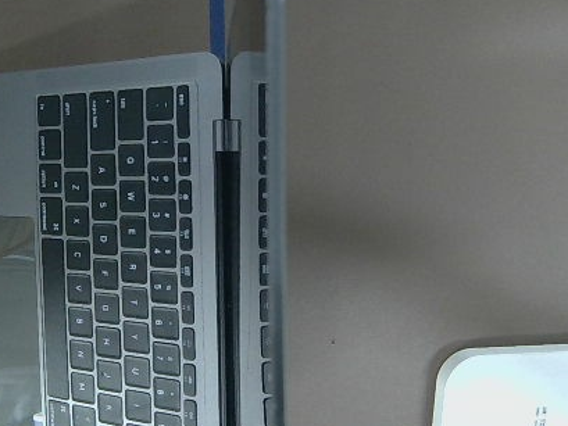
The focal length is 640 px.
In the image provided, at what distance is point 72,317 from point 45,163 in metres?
0.09

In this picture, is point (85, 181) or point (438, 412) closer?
point (85, 181)

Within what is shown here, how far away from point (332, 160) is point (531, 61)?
16.8 centimetres

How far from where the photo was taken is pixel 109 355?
1.094ft

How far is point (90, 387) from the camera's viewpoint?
0.34 m

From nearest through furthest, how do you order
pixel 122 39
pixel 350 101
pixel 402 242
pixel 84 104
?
1. pixel 84 104
2. pixel 122 39
3. pixel 350 101
4. pixel 402 242

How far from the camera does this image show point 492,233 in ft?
1.68

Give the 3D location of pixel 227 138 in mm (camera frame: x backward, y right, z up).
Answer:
(-283, -25, 33)

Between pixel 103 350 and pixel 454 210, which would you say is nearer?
pixel 103 350

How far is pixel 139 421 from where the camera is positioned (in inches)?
12.95

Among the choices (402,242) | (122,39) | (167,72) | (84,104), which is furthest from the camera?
(402,242)

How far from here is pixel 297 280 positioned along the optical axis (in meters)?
0.48

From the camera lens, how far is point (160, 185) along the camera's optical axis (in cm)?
30.6

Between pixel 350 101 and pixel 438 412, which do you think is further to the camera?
pixel 438 412

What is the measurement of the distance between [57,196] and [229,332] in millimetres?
125

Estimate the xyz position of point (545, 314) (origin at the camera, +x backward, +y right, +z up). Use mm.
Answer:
(-540, 209, -81)

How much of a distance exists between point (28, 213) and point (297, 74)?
20.7cm

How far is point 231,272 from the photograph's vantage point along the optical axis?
11.16 inches

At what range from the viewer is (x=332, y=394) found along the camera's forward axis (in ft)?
1.65

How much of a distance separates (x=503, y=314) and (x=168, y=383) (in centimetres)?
31.3

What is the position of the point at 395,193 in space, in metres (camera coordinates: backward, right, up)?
(-0.484, 0.081, 0.014)

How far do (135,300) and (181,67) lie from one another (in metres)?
0.12

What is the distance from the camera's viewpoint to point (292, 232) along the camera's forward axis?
1.540ft
